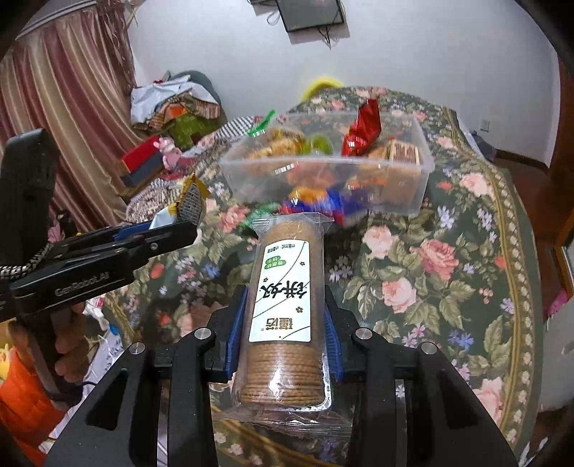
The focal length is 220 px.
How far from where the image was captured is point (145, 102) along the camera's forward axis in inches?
50.99

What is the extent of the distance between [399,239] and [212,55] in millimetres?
1914

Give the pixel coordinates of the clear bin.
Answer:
(413, 186)

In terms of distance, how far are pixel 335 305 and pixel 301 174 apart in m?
0.178

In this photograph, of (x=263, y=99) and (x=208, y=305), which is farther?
(x=263, y=99)

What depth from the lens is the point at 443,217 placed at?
210 millimetres

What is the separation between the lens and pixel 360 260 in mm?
208

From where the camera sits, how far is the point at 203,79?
1.393 metres

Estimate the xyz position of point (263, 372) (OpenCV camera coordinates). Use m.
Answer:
(-0.007, 0.052, 0.075)

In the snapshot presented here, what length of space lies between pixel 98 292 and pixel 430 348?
5.82 inches

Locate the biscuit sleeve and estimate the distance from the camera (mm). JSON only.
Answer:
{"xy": [283, 309], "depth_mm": 91}

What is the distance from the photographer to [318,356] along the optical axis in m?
0.081

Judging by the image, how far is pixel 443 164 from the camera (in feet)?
0.918

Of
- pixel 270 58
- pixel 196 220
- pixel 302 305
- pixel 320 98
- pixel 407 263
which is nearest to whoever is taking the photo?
pixel 302 305

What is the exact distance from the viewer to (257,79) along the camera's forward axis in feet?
4.495

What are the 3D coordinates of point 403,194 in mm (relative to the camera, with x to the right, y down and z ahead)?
(131, -47, 209)

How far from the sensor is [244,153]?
302 mm

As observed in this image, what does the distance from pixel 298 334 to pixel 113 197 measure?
192.5 centimetres

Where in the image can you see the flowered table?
[477, 259]

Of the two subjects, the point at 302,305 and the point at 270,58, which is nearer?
the point at 302,305
